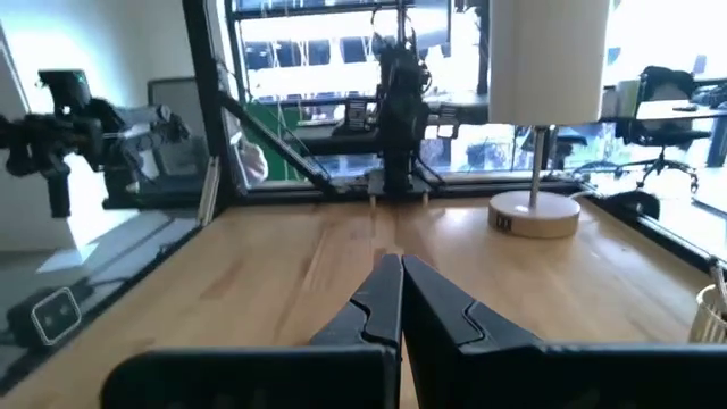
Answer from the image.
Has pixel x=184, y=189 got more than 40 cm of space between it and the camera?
Yes

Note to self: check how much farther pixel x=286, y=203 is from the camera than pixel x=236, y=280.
Estimated 28.6 cm.

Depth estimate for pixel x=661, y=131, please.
That's 343.1 cm.

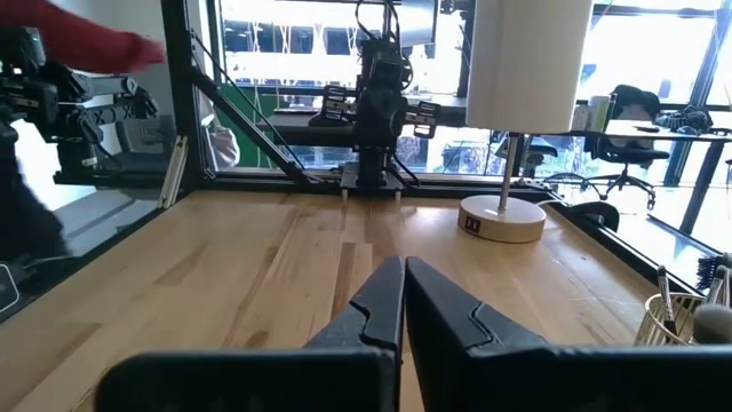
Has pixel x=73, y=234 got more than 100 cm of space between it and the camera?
No

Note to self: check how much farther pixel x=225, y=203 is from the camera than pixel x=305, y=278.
Estimated 23.1 cm.

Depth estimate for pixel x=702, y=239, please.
That's 289.7 cm.

